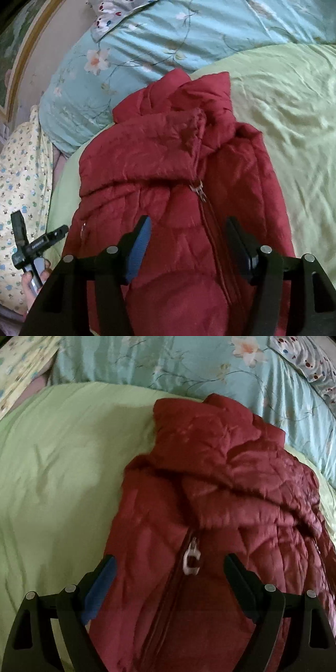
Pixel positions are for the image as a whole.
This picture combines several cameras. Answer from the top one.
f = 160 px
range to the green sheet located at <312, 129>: 0.15 m
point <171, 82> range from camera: 0.38 m
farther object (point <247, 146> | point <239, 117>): point <239, 117>
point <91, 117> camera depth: 0.60 m
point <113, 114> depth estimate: 0.49 m
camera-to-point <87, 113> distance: 0.58 m
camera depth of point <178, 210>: 0.21 m
